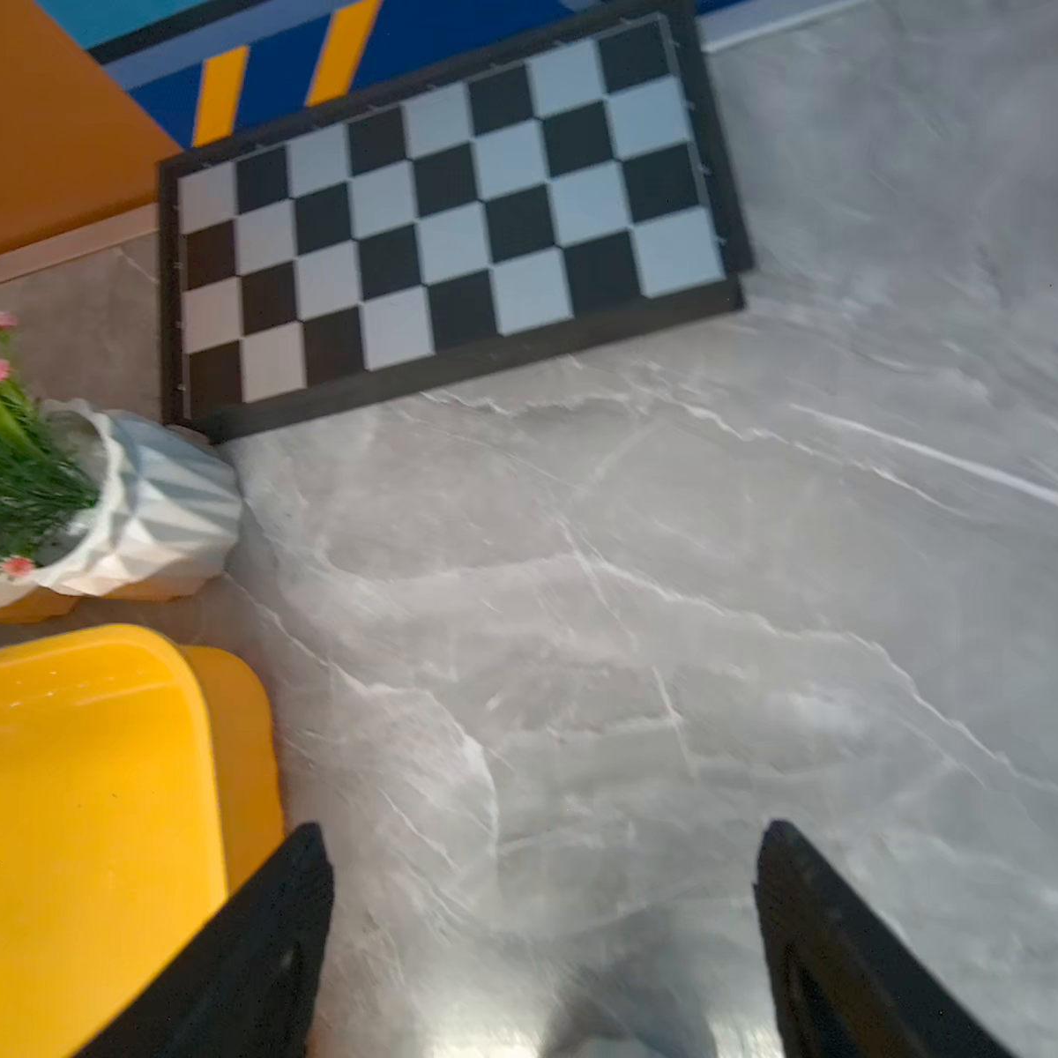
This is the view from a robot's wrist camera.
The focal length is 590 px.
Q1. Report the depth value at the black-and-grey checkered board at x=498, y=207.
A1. 305 millimetres

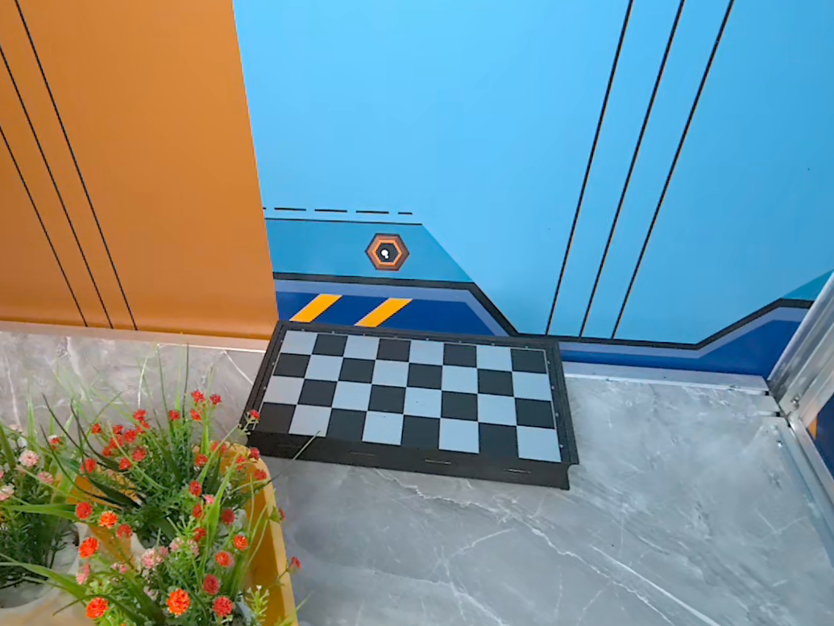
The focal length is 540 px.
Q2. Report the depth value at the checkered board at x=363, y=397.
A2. 548 millimetres

